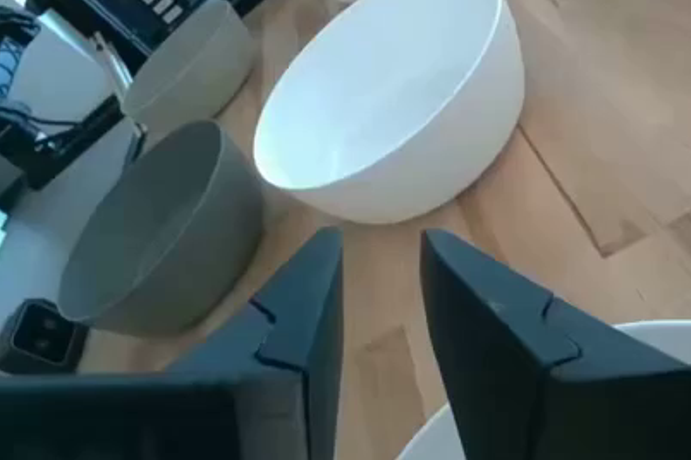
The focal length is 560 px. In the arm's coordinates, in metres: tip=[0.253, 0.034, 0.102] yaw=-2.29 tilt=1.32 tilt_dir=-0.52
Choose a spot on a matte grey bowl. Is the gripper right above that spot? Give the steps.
Matte grey bowl: at (146, 223)
Where the gripper would land: (618, 457)
Error right in the image ~ -0.277 m
Error up in the image ~ 0.239 m
Image right, in the arm's axes = (cos(yaw), sin(yaw)) = (cos(-2.29), sin(-2.29)) = (-0.659, -0.752)
Image up, in the arm's axes = (-sin(yaw), cos(yaw)) = (0.752, -0.659)
Move = error right * image right + error up * image up = -0.277 * (-0.659, -0.752) + 0.239 * (0.752, -0.659) = (0.362, 0.051) m
New position = tip + move = (0.253, 0.034) + (0.362, 0.051) = (0.615, 0.085) m
Length of the move = sqrt(0.362**2 + 0.051**2) = 0.366 m
Lined up (within 0.02 m)? 0.366 >= 0.02, so no
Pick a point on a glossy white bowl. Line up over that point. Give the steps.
Glossy white bowl: at (391, 108)
Where the gripper would land: (618, 457)
Error right in the image ~ -0.057 m
Error up in the image ~ 0.225 m
Image right, in the arm's axes = (cos(yaw), sin(yaw)) = (cos(-2.29), sin(-2.29)) = (-0.659, -0.752)
Image up, in the arm's axes = (-sin(yaw), cos(yaw)) = (0.752, -0.659)
Move = error right * image right + error up * image up = -0.057 * (-0.659, -0.752) + 0.225 * (0.752, -0.659) = (0.207, -0.105) m
New position = tip + move = (0.253, 0.034) + (0.207, -0.105) = (0.460, -0.071) m
Length of the move = sqrt(0.207**2 + (-0.105)**2) = 0.232 m
Lined up already (within 0.02 m)? 0.232 >= 0.02, so no
